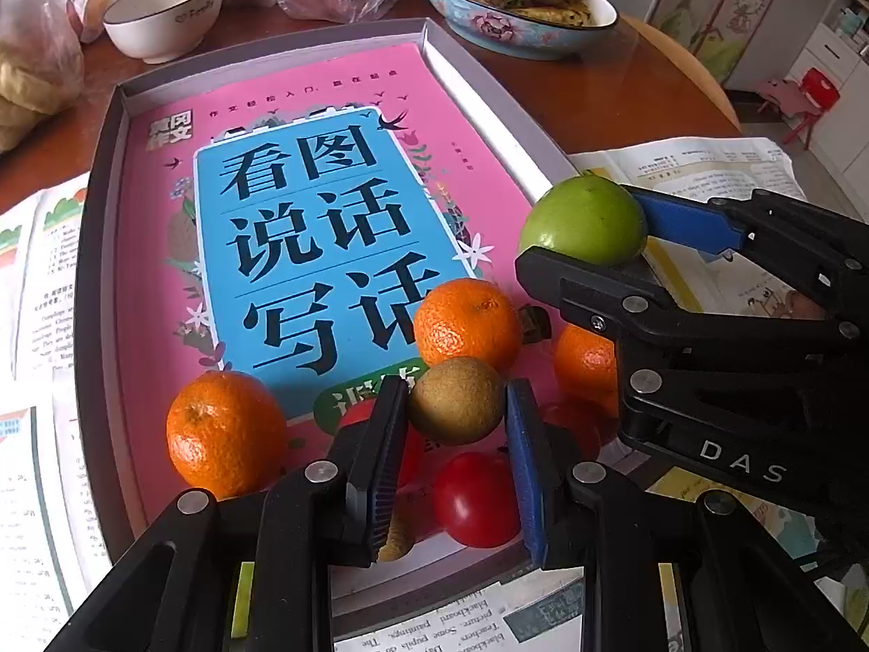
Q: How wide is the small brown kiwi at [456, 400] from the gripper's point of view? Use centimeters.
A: 2.6 centimeters
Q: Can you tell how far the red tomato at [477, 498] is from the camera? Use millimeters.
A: 115 millimeters
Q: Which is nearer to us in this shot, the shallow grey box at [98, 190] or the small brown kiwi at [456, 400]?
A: the small brown kiwi
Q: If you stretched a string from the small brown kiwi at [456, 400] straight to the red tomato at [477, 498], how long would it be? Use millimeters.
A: 34 millimeters
